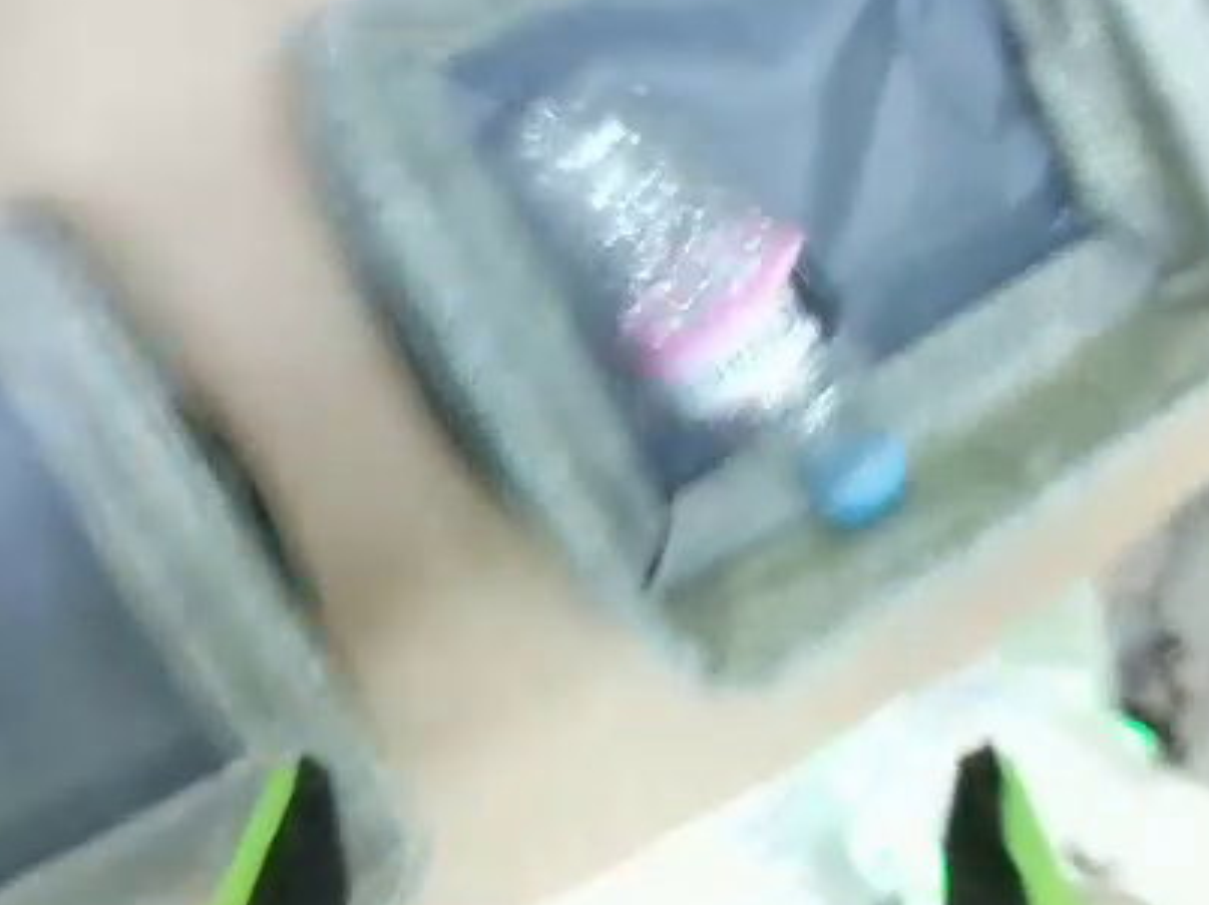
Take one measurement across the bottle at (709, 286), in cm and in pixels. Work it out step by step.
Physical span ≈ 16.5 cm
Opposite edges: (583, 88), (861, 525)
Span in the image = √((861 - 583)² + (525 - 88)²) = 518 px
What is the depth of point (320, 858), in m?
0.13
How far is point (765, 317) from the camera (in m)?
0.30
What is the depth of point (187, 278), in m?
0.30
